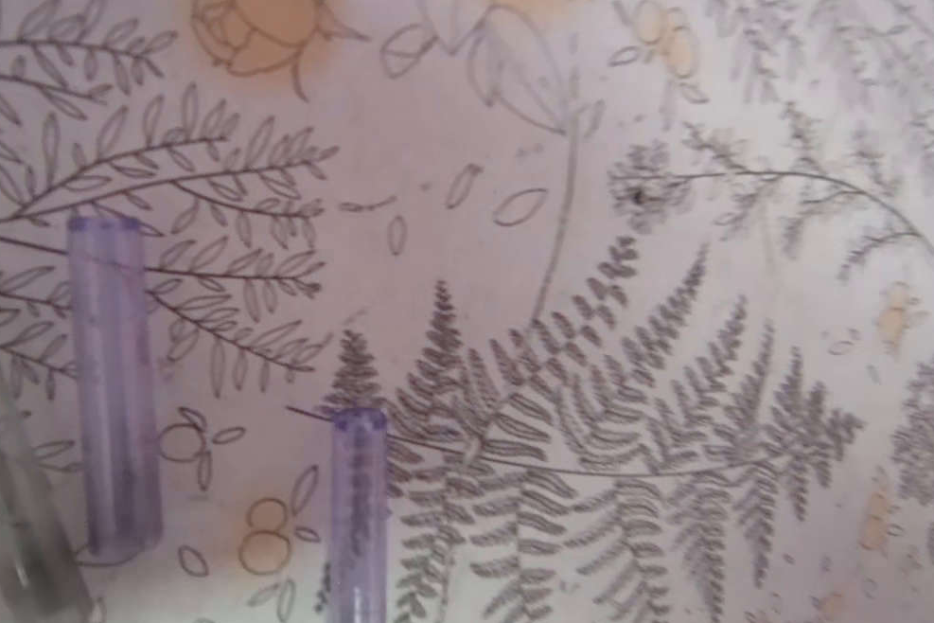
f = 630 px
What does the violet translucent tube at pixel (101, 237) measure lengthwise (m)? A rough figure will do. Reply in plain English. At full length, the violet translucent tube at pixel (101, 237) measures close to 0.05 m.
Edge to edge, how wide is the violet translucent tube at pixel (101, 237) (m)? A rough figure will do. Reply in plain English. The span of the violet translucent tube at pixel (101, 237) from edge to edge is 0.01 m.
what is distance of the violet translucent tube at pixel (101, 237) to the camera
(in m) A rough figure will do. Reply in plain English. The violet translucent tube at pixel (101, 237) lies at roughly 0.08 m from the camera.
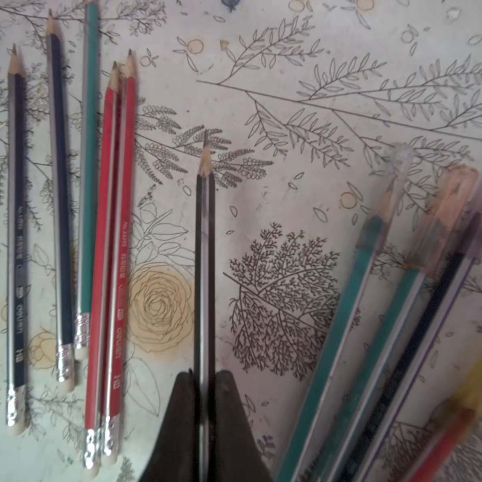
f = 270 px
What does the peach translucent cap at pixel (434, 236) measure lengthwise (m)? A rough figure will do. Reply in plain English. At full length, the peach translucent cap at pixel (434, 236) measures close to 0.05 m.
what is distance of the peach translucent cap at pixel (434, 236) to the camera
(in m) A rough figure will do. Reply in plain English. The peach translucent cap at pixel (434, 236) lies at roughly 0.11 m from the camera.
